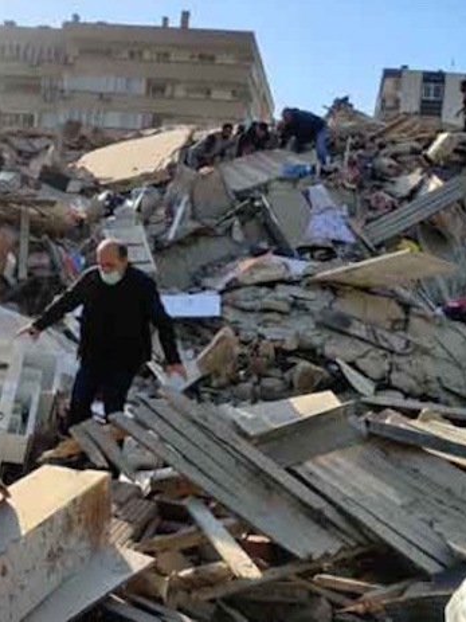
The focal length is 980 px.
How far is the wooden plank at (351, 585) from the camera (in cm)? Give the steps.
Endpoints: (313, 576), (378, 589)
True size: about 28.5 cm
Apparent size = sqrt((378 - 313)^2 + (589 - 576)^2) = 66 px
Depth = focal length * true size / apparent size = 980 * 28.5 / 66 = 423.2 cm
